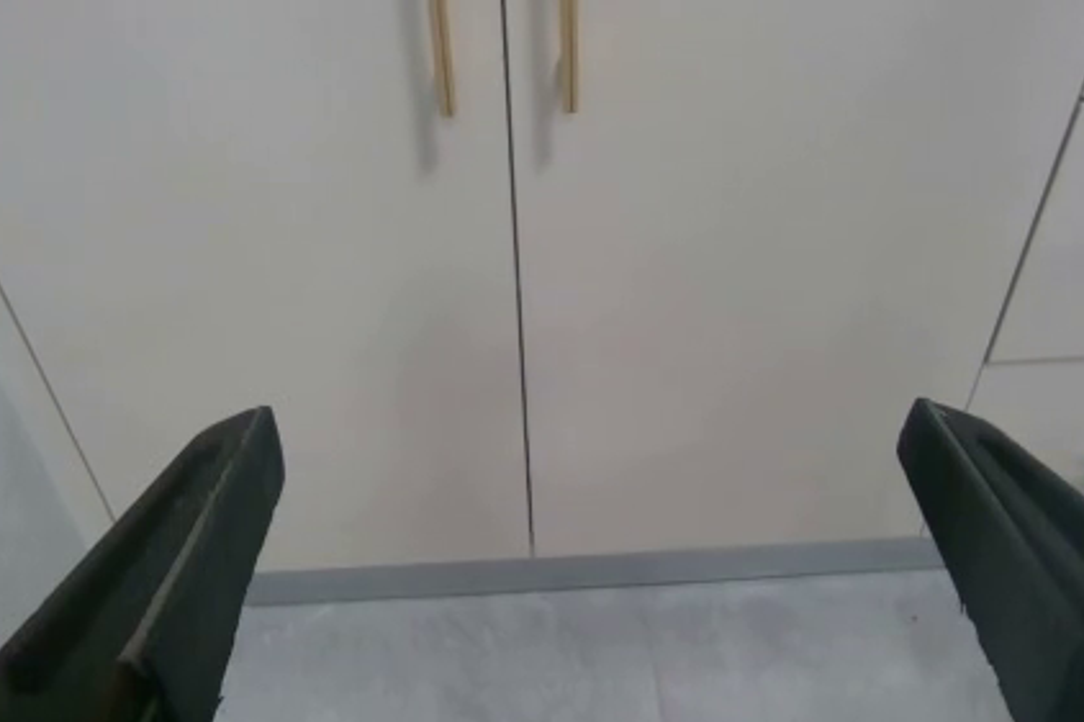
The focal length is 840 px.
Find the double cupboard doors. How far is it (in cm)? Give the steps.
Location: (746, 281)
Opposite edges: (1, 282), (1008, 282)
Size in the image = 1008 - 1 = 1007 px
Real size ≈ 81.1 cm
Distance from the camera = focal length · real size / size in the image = 840 · 81.1 / 1007 = 67.7 cm
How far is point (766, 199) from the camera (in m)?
0.634
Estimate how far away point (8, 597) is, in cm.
69.5
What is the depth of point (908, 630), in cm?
94.0
